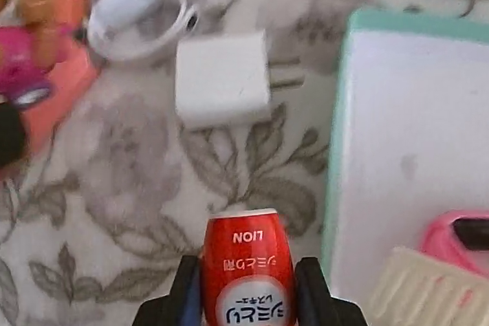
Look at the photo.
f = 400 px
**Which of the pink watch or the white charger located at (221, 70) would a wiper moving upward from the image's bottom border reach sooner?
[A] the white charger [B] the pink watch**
[B]

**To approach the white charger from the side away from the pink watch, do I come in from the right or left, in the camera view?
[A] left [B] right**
[A]

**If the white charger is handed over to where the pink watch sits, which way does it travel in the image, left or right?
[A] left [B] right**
[B]

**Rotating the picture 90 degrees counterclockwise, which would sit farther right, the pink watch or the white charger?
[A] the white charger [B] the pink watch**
[B]

